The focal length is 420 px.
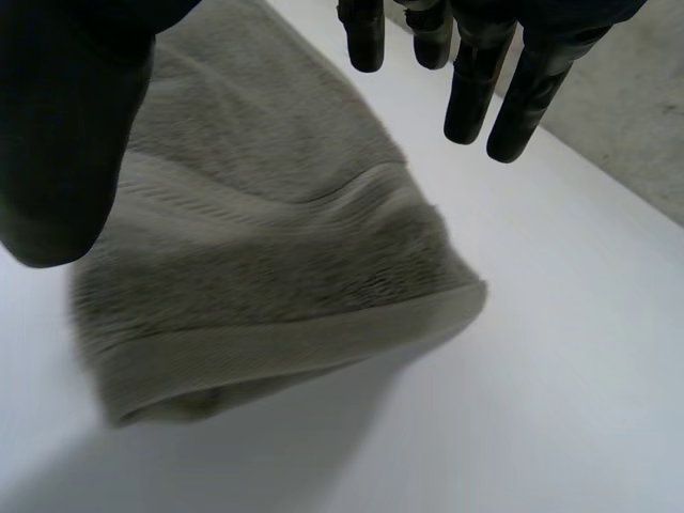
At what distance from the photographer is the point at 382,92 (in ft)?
1.493

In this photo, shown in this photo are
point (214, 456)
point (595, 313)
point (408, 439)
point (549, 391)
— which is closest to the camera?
point (214, 456)

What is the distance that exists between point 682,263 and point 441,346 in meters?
0.400

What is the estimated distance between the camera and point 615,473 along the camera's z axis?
274 mm

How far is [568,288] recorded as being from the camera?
14.69 inches

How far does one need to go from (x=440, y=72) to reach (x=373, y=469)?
1.721ft

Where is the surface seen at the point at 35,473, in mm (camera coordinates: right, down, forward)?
(-118, 86, 162)

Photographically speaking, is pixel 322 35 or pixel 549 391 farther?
pixel 322 35

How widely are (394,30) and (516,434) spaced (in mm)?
593

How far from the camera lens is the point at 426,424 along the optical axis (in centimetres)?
24.6

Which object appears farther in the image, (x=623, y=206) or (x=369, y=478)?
(x=623, y=206)

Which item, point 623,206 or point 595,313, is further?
point 623,206

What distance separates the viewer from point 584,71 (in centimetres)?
57.7

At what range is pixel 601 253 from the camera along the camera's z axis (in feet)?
1.418

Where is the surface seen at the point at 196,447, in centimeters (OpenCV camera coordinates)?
(-6.6, 9.1, 19.6)

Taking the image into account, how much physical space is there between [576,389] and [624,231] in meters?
0.276

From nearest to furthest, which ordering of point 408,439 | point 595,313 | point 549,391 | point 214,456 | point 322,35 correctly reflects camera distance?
1. point 214,456
2. point 408,439
3. point 549,391
4. point 595,313
5. point 322,35

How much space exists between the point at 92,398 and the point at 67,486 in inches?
1.41

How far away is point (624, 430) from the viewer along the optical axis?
30.0 centimetres

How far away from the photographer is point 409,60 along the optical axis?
0.563 m

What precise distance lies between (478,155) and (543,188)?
0.293 ft

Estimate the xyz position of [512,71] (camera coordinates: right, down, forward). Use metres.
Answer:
(0.258, -0.270, 0.620)

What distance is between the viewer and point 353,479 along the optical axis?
212 millimetres
